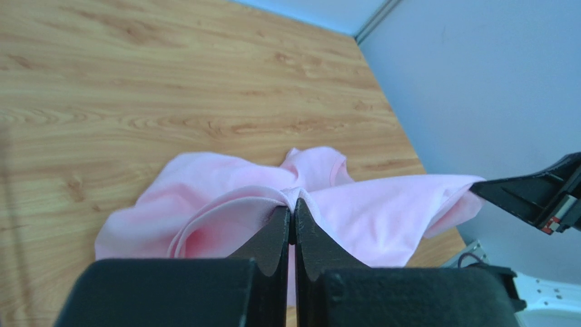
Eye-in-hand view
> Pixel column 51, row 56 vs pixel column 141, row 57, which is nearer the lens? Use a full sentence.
In the comparison between pixel column 51, row 56 and pixel column 141, row 57, the closer to the camera is pixel column 51, row 56.
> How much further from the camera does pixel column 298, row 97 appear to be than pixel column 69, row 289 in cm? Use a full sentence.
The distance from the camera to pixel column 298, row 97 minus the distance to pixel column 69, row 289 comes out to 35.1 cm.
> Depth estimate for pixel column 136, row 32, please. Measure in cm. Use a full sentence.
The estimated depth of pixel column 136, row 32 from the camera is 47.9 cm.
